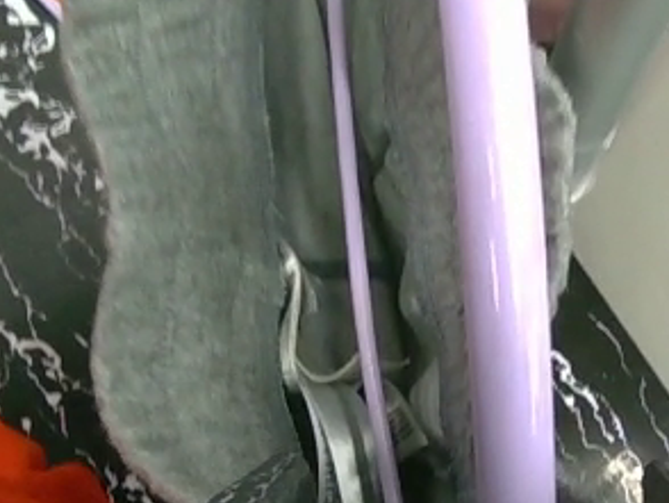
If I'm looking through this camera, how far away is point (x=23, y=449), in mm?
Around 534mm
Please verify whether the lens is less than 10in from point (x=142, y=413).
Yes
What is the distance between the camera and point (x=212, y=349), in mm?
Around 233mm
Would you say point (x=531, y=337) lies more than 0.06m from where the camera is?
Yes
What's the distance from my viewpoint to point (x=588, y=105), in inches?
Around 8.2in
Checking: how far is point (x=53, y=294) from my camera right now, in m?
Around 0.591m
